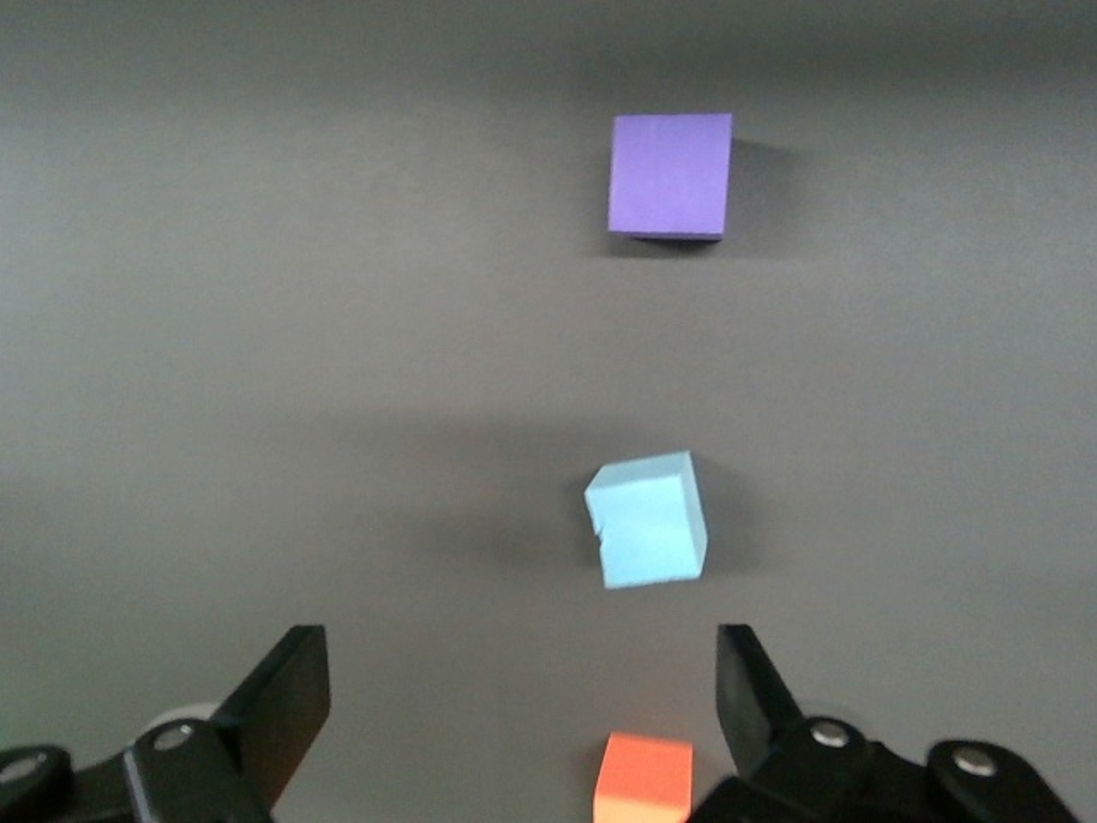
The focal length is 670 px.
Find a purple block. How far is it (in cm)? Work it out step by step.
Position in the image: (672, 158)
Endpoints: (666, 239), (673, 115)
Apparent span = √((673 - 666)² + (239 - 115)²) = 124 px
True span ≈ 6.3 cm
Depth = focal length · true span / apparent span = 670 · 6.3 / 124 = 34.0 cm
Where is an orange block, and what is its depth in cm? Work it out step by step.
Position in the image: (645, 779)
Endpoints: (599, 777), (691, 777)
Apparent span = 691 - 599 = 92 px
True span ≈ 6.2 cm
Depth = focal length · true span / apparent span = 670 · 6.2 / 92 = 45.2 cm
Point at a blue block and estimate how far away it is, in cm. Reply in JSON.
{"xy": [641, 501], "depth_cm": 37.5}
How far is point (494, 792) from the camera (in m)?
0.522
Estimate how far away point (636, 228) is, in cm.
35.9
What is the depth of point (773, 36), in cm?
37.7
